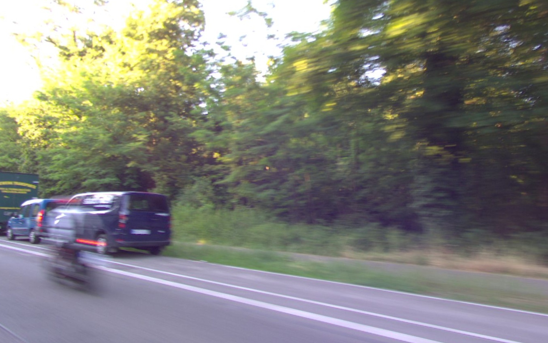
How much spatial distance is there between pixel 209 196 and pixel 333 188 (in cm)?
690

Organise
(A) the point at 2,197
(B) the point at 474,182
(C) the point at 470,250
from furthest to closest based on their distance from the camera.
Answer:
(A) the point at 2,197 > (B) the point at 474,182 > (C) the point at 470,250

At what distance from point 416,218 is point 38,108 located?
115ft

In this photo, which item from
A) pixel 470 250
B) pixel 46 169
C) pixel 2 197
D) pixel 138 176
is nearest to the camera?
pixel 470 250

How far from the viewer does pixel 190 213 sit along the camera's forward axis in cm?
2101

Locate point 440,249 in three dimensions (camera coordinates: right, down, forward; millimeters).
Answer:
(4810, 2184, 11492)

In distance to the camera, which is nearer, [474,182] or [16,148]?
[474,182]

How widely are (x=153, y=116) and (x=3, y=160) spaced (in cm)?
1742

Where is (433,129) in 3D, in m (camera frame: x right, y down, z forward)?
(5.05, -1.27, 12.77)

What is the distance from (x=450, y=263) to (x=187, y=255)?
8003mm

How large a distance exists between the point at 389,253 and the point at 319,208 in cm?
884

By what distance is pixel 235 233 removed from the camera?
16.9 meters

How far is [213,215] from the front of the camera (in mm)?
19030

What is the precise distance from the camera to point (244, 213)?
841 inches

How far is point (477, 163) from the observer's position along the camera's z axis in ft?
44.9

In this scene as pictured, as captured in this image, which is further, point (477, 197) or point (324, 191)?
point (324, 191)

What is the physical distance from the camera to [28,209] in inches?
682

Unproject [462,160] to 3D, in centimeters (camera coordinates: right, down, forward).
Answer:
(598, -33, 1275)

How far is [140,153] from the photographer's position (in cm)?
2490

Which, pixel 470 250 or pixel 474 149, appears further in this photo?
pixel 474 149

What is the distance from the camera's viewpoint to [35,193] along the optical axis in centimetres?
2145

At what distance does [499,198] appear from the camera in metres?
17.3

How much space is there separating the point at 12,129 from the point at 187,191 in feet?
101
